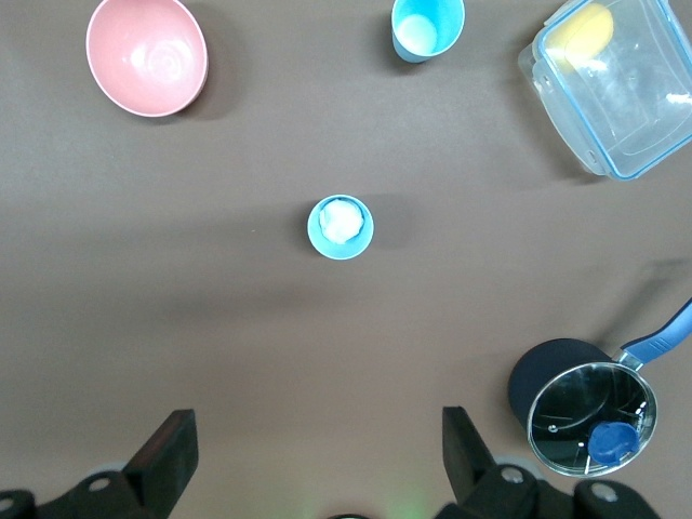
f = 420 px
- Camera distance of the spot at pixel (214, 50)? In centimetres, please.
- The camera is 51.5 centimetres from the spot at pixel (214, 50).
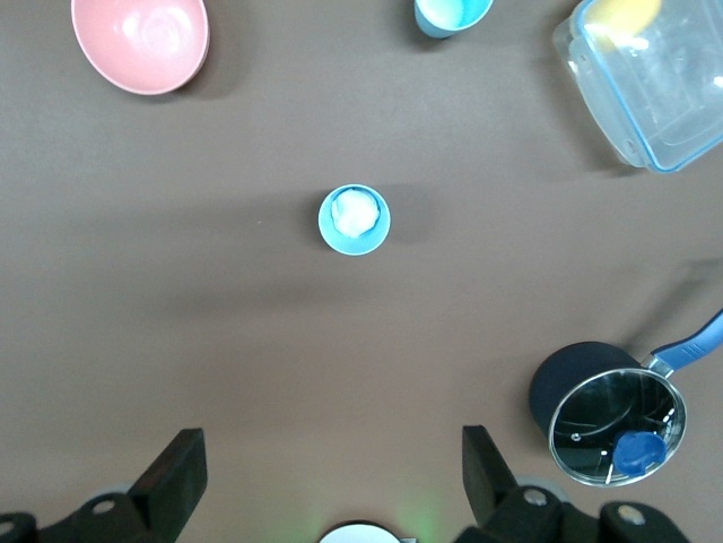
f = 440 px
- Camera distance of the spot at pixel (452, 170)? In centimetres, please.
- The camera is 53.4 centimetres from the spot at pixel (452, 170).
